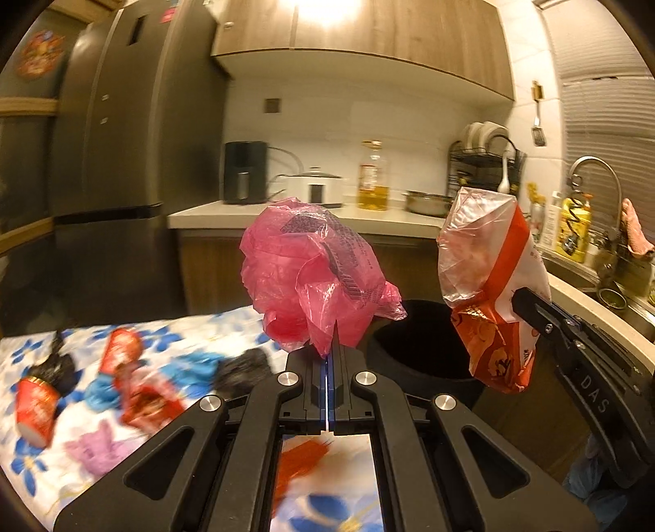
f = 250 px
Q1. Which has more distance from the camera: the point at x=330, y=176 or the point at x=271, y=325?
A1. the point at x=330, y=176

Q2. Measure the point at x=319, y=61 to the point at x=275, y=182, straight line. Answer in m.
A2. around 0.666 m

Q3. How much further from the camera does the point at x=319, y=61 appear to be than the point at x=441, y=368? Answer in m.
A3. around 0.456 m

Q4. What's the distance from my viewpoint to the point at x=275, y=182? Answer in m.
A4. around 1.201 m

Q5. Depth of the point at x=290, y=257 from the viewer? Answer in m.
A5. around 0.114 m

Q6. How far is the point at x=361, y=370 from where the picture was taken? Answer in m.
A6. around 0.089 m

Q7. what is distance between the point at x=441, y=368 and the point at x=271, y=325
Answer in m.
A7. around 0.459 m

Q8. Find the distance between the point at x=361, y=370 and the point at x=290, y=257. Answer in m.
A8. around 0.058 m

